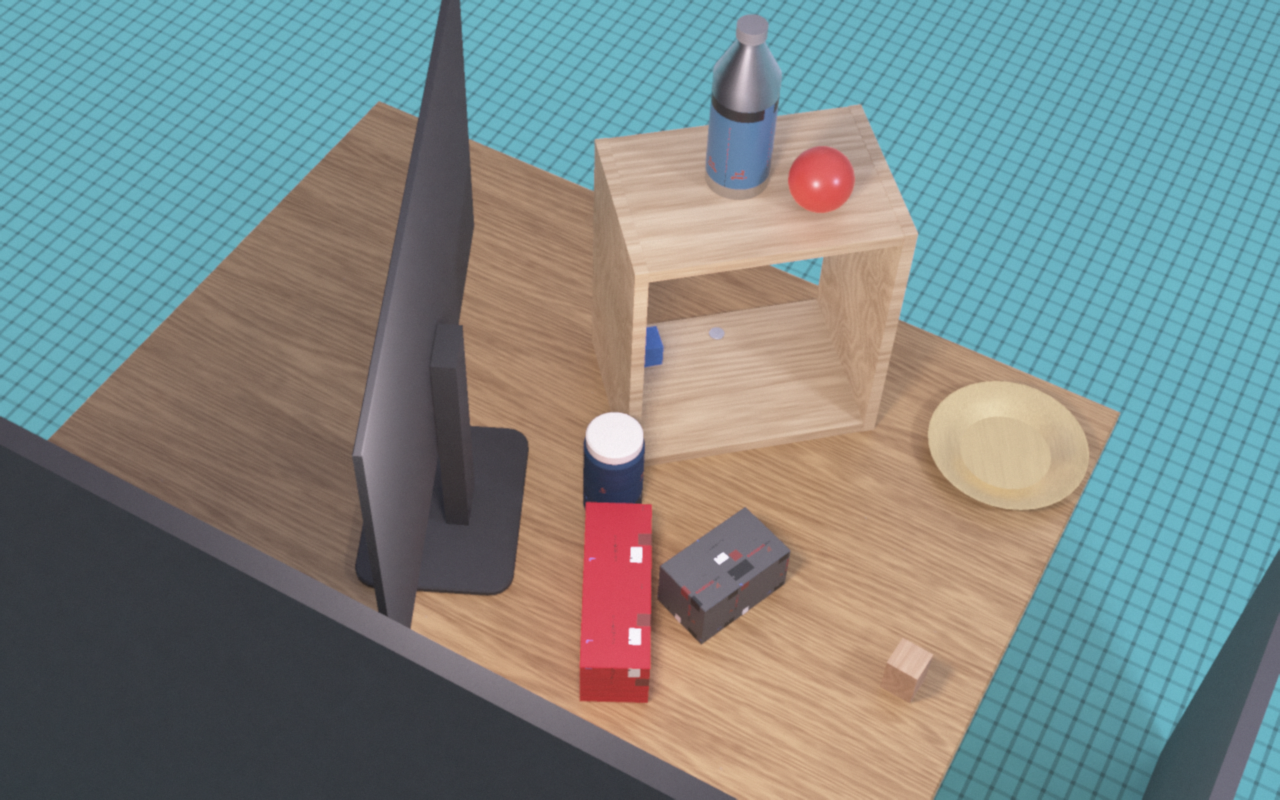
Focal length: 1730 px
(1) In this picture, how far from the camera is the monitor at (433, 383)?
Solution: 5.6 feet.
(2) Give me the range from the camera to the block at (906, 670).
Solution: 5.7 feet.
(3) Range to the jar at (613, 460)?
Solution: 5.9 feet.
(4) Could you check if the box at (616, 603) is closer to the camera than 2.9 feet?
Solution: No.
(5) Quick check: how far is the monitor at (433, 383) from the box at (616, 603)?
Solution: 1.0 feet.
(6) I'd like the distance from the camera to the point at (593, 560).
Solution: 5.9 feet.
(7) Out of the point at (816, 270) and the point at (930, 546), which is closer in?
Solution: The point at (930, 546).
